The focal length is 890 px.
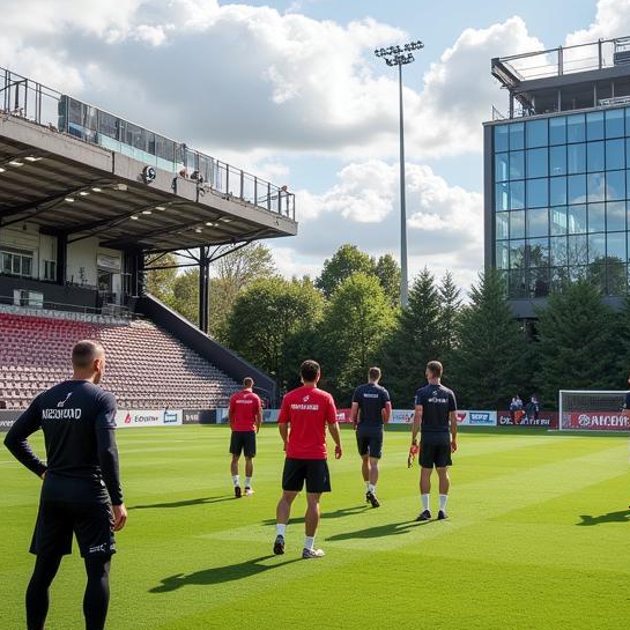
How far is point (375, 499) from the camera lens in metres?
14.6

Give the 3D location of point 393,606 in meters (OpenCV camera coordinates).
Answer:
(0.69, 2.52, 7.92)

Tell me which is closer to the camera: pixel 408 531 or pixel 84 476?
pixel 84 476

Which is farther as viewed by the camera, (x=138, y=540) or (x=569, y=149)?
(x=569, y=149)

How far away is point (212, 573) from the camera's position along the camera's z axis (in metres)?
9.31

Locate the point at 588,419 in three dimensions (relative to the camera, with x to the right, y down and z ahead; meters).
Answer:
(13.02, 4.91, 42.25)

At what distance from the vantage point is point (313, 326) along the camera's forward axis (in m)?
65.3

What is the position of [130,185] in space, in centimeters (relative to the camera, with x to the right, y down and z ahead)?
(-908, -640, 4385)

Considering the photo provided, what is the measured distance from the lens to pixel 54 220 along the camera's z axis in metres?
51.1

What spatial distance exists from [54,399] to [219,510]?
8.23 metres

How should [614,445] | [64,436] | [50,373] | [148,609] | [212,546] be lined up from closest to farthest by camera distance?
[64,436]
[148,609]
[212,546]
[614,445]
[50,373]

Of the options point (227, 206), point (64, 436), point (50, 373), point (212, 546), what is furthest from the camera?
point (227, 206)

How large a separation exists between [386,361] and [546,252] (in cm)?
1498

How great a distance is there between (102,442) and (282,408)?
4586 millimetres

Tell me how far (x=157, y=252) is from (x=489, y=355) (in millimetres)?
22937

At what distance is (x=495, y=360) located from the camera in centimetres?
5505

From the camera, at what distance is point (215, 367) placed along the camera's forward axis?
55.0 meters

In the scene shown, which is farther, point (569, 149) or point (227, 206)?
point (569, 149)

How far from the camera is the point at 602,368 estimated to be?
172 feet

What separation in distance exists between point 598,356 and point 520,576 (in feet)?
151

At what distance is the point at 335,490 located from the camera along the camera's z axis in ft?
54.8

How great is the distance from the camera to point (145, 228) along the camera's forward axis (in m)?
53.6

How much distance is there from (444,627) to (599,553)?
3838 millimetres
